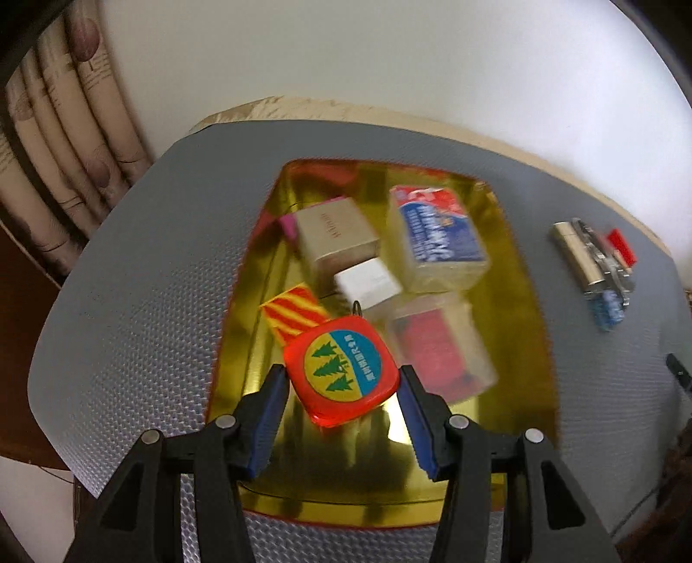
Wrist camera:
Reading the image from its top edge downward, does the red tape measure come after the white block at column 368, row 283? yes
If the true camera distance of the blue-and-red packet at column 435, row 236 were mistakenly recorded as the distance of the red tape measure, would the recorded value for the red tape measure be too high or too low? too high
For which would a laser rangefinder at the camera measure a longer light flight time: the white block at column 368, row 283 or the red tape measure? the white block
